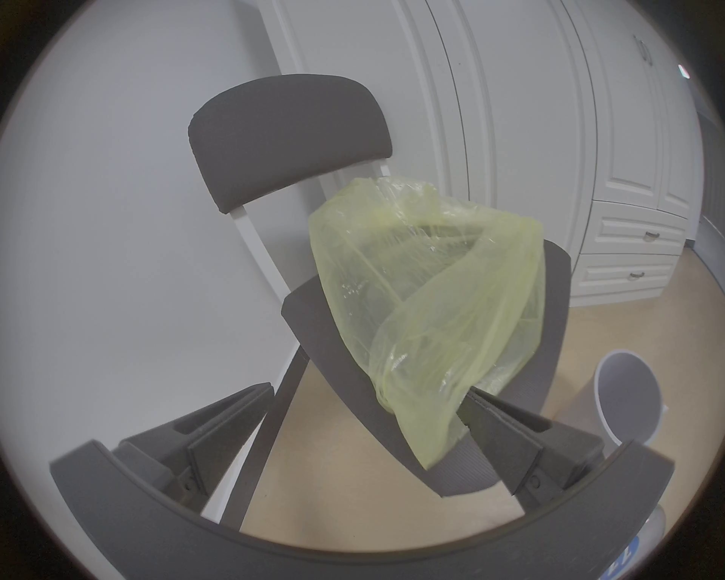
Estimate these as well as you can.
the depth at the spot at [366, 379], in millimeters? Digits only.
171

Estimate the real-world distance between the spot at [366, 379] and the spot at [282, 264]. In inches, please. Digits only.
23.3

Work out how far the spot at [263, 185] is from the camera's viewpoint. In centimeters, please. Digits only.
26.5

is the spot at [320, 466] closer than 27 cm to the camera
No

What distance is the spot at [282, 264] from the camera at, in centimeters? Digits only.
66.0

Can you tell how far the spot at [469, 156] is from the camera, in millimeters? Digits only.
381

